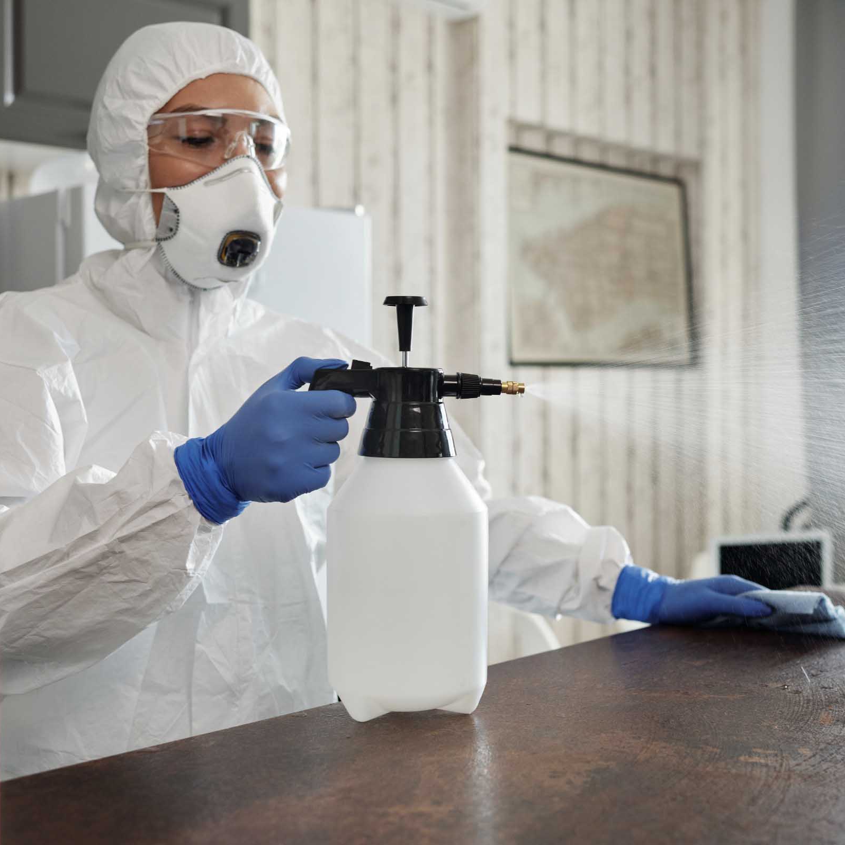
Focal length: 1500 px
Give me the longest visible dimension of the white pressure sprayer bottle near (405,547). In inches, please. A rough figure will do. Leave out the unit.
11

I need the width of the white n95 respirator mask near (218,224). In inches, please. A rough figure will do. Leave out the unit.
5

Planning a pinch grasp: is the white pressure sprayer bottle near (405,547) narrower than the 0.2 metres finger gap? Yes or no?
Yes.

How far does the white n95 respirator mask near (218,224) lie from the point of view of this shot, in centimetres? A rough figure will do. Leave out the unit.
143

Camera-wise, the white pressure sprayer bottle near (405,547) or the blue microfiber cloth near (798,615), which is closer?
white pressure sprayer bottle

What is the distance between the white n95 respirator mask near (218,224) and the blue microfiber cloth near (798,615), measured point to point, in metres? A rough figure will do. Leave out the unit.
0.65

